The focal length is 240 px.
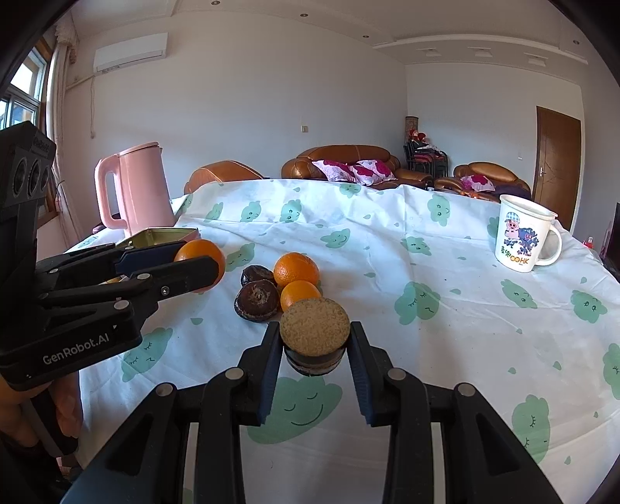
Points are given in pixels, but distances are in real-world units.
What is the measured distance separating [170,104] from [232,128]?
772 mm

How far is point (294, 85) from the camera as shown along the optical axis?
2.356 metres

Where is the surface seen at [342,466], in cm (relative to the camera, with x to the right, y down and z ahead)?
(1.6, 11.1, 9.7)

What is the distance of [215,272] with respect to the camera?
134 mm

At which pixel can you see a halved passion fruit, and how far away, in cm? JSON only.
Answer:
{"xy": [315, 328], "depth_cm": 10.9}

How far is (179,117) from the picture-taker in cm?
178.3

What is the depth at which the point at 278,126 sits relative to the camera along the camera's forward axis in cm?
248.8

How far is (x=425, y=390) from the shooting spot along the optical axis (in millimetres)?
66

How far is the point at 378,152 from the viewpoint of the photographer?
10.604 ft

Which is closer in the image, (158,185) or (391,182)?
(158,185)

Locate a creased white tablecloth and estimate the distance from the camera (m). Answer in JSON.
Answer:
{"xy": [446, 349], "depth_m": 0.164}

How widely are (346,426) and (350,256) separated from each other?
0.745 ft

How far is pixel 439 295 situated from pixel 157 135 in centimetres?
261.9

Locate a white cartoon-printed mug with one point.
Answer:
(521, 236)

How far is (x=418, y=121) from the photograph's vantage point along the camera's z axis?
366.9cm

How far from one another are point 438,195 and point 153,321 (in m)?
0.480

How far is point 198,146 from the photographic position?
2.042 m

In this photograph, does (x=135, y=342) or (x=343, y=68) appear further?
(x=343, y=68)

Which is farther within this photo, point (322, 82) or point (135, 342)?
point (322, 82)

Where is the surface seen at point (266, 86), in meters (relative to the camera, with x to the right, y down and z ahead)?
(-0.551, -2.132, 2.170)
